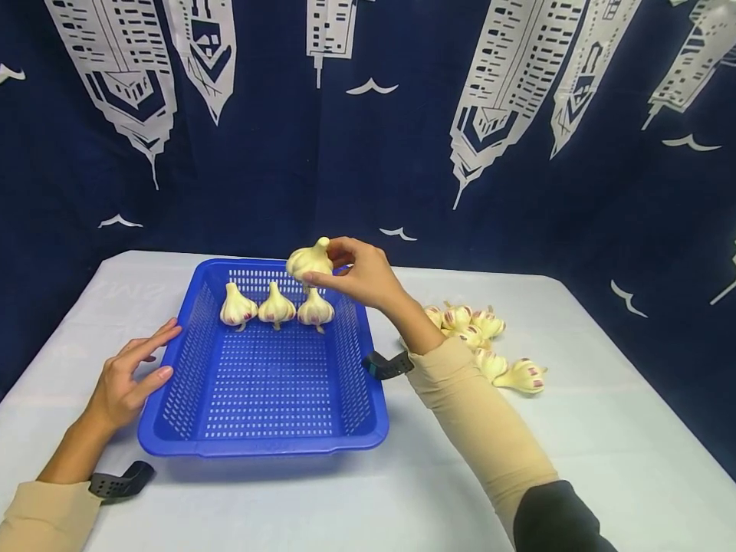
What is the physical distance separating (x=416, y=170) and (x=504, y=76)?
0.21m

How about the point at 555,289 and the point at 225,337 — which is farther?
the point at 555,289

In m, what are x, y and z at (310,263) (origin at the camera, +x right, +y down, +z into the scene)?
(-0.073, -0.018, 0.453)

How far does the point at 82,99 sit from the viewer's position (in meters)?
0.50

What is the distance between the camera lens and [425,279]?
0.82 metres

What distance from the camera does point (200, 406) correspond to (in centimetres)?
47.8

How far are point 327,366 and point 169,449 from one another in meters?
0.27

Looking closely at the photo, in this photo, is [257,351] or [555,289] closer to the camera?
[257,351]

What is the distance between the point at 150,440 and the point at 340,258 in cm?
31.4

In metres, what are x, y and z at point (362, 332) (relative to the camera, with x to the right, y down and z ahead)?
(-0.009, 0.091, 0.535)

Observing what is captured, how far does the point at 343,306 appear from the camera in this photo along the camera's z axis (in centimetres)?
63.8

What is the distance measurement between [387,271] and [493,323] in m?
0.32

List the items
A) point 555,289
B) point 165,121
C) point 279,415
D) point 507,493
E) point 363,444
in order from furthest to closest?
point 555,289, point 165,121, point 279,415, point 363,444, point 507,493

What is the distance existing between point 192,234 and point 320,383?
45.0 centimetres

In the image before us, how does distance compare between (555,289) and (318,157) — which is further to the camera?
(555,289)

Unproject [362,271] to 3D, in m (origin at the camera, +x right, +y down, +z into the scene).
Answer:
(-0.007, -0.006, 0.433)

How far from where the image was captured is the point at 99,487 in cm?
35.8

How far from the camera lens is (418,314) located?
0.42 meters

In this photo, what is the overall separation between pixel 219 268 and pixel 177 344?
18.7cm

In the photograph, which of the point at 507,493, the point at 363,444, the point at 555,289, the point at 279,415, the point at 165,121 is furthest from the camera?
the point at 555,289

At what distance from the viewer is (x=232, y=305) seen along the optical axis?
0.58 m

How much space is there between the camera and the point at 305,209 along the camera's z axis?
0.72 metres

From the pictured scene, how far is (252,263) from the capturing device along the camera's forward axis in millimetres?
616
